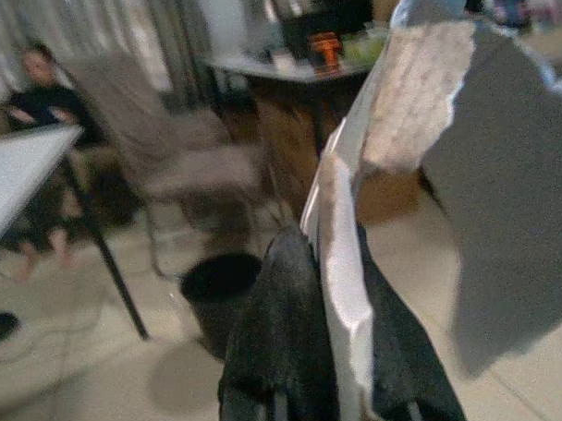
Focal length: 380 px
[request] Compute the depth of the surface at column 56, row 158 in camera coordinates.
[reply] about 92.5 centimeters
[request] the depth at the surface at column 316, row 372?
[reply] about 6.0 centimeters
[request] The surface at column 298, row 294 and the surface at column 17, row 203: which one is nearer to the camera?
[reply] the surface at column 298, row 294
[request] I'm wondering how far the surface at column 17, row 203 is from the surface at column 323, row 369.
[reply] about 75.4 centimeters
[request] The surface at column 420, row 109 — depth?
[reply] about 7.5 centimeters
